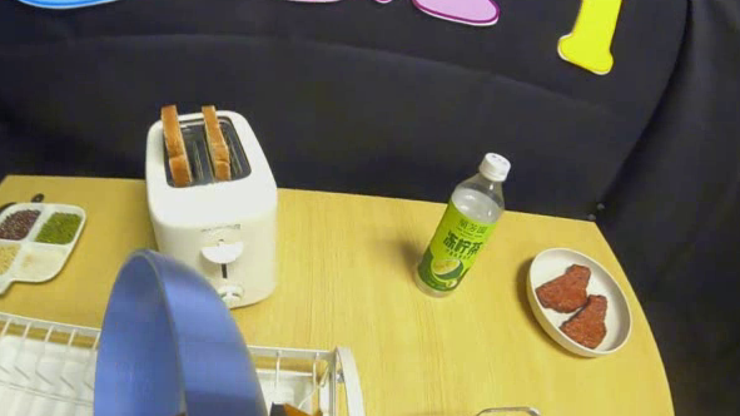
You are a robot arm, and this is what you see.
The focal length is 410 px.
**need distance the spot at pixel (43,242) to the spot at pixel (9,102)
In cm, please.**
around 32.0 centimetres

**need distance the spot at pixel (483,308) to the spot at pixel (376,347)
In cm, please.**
around 17.0 centimetres

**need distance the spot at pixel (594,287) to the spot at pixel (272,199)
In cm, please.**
around 53.1 centimetres

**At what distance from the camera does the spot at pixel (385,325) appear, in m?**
around 0.462 metres

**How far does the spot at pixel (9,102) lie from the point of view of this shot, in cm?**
around 46.5 centimetres

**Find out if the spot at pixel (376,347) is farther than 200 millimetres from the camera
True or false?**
true

